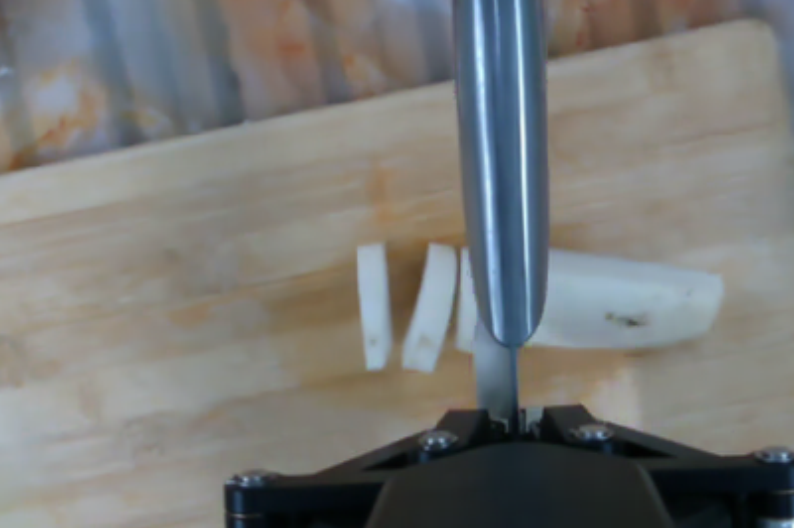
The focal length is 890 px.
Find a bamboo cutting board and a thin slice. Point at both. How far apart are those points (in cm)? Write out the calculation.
Bamboo cutting board: pixel (126, 286), depth ≈ 33.3 cm
Thin slice: pixel (429, 322), depth ≈ 30.4 cm
Gap across the image ≈ 11.6 cm
Depth gap = 33.3 − 30.4 = 2.9 cm
Distance = √(gap across the image² + depth gap²) = √(11.6² + 2.9²) = 12.0 cm
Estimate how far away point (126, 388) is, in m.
0.338
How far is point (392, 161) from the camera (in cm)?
32.9
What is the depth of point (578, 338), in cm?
30.9
